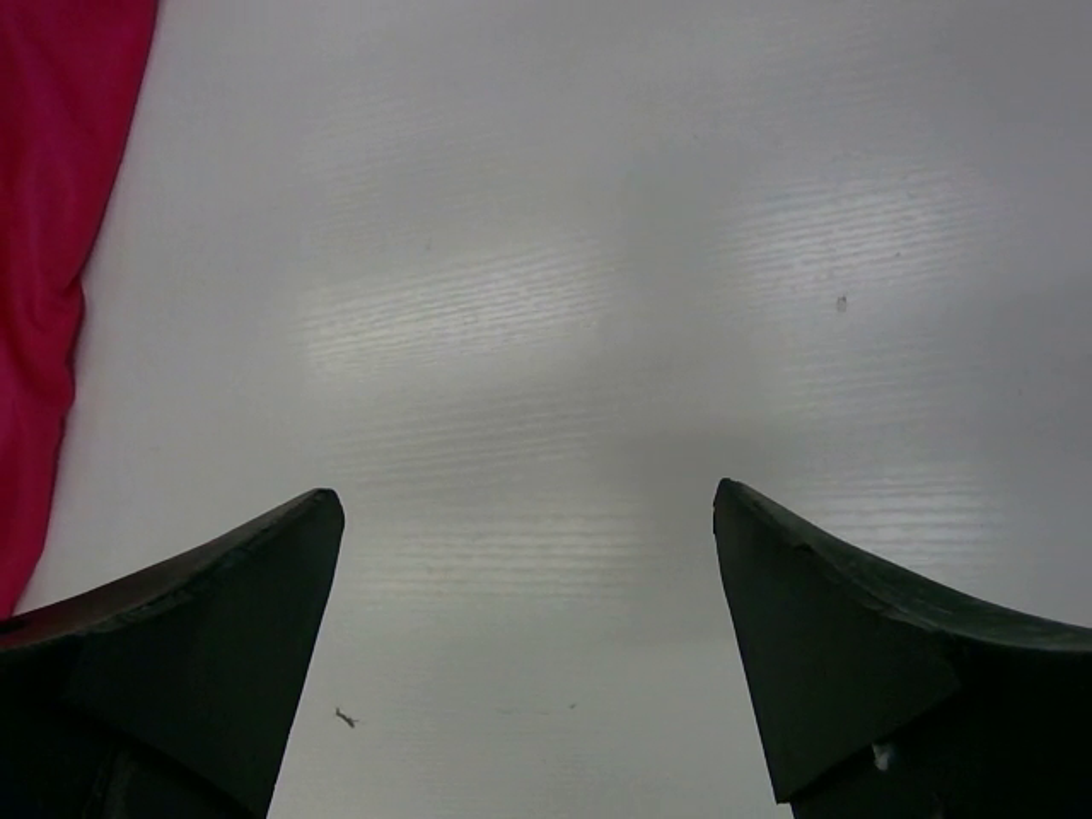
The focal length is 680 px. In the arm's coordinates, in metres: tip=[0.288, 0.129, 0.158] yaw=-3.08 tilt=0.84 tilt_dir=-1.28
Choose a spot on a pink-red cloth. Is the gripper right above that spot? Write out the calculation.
Pink-red cloth: pixel (74, 55)
Where the gripper would land: (618, 441)
Gap right in the image: about -0.244 m
Gap up in the image: about 0.176 m
Image right, in the arm's axes = (cos(yaw), sin(yaw)) = (cos(-3.08), sin(-3.08)) = (-0.998, -0.062)
Image up, in the arm's axes = (-sin(yaw), cos(yaw)) = (0.062, -0.998)
Move = gap right * image right + gap up * image up = -0.244 * (-0.998, -0.062) + 0.176 * (0.062, -0.998) = (0.254, -0.161) m
Goal = tip + move = (0.288, 0.129) + (0.254, -0.161) = (0.542, -0.032) m
Length of the move = sqrt(0.254^2 + (-0.161)^2) = 0.301 m
Lined up (within 0.02 m)? 0.301 >= 0.02, so no
